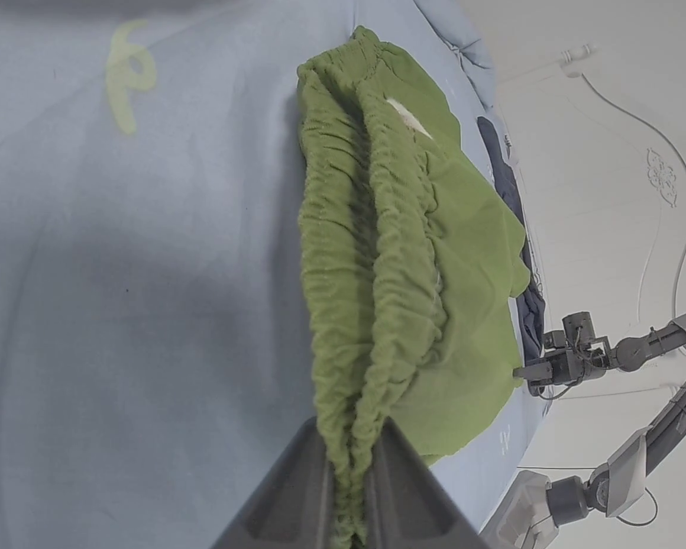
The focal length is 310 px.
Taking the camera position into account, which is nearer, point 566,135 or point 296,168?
point 296,168

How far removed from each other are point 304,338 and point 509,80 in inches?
63.32

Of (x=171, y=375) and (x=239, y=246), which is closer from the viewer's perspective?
(x=171, y=375)

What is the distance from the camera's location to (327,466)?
70 millimetres

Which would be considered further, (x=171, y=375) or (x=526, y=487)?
(x=526, y=487)

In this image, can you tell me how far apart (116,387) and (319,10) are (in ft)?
0.912

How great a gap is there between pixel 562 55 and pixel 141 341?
1728mm

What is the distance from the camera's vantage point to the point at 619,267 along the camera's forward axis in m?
0.769

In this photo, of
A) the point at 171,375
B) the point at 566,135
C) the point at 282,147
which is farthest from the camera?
the point at 566,135

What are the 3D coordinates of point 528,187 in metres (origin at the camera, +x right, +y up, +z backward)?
(0.710, 0.330, -1.034)

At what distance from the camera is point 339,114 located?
0.135 meters

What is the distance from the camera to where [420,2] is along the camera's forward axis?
0.527 meters

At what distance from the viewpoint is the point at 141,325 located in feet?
0.274

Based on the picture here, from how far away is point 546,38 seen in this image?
1.069 meters

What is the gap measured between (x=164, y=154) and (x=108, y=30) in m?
0.059

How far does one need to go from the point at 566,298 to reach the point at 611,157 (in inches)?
21.54

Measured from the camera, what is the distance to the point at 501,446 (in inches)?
14.45

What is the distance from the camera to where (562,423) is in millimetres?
739

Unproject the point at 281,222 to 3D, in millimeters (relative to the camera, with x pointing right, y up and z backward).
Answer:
(-28, 24, -136)

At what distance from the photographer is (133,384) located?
0.255ft

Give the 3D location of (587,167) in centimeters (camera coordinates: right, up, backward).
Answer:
(88.9, 38.3, -88.6)

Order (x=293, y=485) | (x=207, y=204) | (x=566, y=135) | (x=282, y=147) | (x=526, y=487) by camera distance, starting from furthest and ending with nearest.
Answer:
1. (x=566, y=135)
2. (x=526, y=487)
3. (x=282, y=147)
4. (x=207, y=204)
5. (x=293, y=485)

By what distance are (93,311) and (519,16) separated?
2.147 meters
